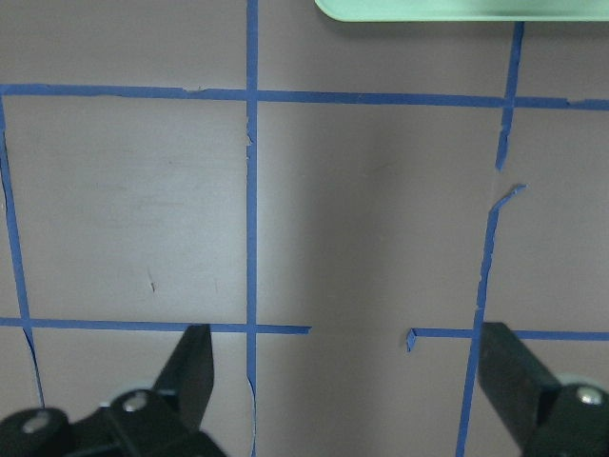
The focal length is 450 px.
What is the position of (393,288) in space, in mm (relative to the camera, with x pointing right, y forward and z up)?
(84, 461, -64)

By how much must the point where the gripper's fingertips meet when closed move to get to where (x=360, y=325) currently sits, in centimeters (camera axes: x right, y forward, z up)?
(3.9, 31.4, -6.6)

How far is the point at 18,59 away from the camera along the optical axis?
15.86 inches

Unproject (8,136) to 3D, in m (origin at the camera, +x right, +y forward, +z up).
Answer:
(-0.288, 0.420, 0.085)

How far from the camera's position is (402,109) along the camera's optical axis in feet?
1.358

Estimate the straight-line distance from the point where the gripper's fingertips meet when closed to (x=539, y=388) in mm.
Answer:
68

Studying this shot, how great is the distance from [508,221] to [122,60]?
0.397m

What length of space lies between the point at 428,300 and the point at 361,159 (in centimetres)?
16.4

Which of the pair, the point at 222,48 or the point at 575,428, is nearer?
the point at 575,428

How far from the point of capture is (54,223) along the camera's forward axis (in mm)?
442

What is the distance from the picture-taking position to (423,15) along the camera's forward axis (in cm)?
38.7

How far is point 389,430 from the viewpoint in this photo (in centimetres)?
50.7

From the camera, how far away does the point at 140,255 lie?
0.452 metres

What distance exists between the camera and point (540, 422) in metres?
0.102

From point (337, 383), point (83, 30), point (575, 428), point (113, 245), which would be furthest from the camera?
point (337, 383)

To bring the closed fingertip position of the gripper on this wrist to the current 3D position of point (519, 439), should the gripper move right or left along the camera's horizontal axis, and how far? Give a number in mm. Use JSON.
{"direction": "right", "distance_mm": 41}

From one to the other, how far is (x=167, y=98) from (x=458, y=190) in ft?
0.947

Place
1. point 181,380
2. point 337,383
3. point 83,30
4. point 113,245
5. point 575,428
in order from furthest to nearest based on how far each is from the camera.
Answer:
point 337,383, point 113,245, point 83,30, point 181,380, point 575,428

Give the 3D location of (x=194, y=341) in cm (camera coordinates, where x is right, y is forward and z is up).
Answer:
(-3.4, 13.0, -3.3)

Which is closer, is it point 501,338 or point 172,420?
point 172,420

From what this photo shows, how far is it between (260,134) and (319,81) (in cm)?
7.3

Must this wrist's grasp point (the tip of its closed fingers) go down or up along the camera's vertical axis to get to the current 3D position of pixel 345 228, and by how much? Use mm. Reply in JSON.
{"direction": "up", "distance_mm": 37}

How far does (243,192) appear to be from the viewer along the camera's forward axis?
0.435 m

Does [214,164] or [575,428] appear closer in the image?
[575,428]

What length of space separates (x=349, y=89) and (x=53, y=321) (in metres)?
0.387

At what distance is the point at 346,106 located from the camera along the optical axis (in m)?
0.413

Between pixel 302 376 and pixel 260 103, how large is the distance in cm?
29.2
